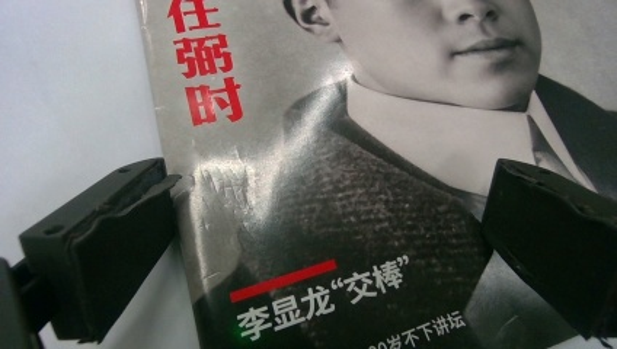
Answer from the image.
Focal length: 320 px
**how far past the spot at (524, 317) is the spot at (459, 16), depth-wise
Reply in plain English.**
From the viewpoint, the spot at (459, 16) is farther than the spot at (524, 317) by approximately 0.033 m.

**Judging by depth only, is the spot at (421, 297) nearer to the viewer than the spot at (144, 60)? Write 1 for yes and 0 for no.**
1

**does the camera sit more than 0.05 m from the spot at (297, 202)
Write 1 for yes and 0 for no.**
1

**what is distance of the spot at (544, 279) to the camera
Reply in plain English.**
The z-distance from the camera to the spot at (544, 279) is 0.072 m.

**Camera distance of the spot at (396, 141)? Reply in plain English.**
The photo places the spot at (396, 141) at a depth of 0.104 m.

